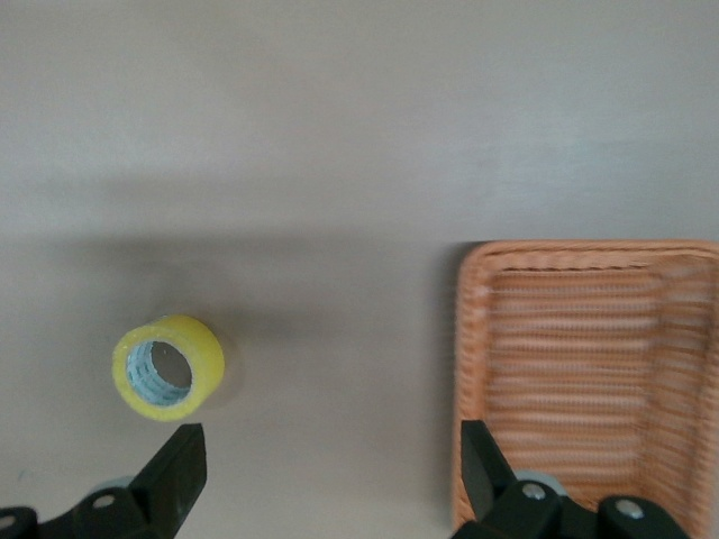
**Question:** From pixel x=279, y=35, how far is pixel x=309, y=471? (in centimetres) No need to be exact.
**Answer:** 48 cm.

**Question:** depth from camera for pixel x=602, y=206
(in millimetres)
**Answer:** 441 mm.

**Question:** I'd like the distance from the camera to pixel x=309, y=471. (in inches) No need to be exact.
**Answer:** 20 in.

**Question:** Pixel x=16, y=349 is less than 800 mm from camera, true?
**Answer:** Yes.

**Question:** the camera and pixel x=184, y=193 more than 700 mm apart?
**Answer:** No.

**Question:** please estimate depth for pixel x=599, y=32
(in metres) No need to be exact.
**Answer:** 0.42 m.

